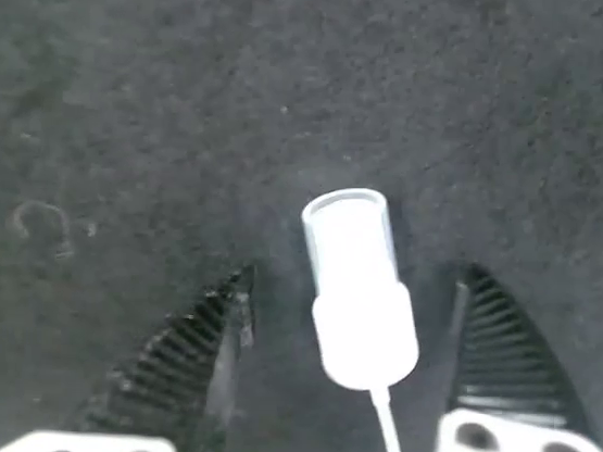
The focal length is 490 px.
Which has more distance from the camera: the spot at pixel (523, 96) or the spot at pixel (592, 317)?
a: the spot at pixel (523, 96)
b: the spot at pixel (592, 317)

b

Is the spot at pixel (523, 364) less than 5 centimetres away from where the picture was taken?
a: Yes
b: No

b

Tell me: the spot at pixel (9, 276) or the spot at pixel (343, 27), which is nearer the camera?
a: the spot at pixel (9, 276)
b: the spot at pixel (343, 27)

b

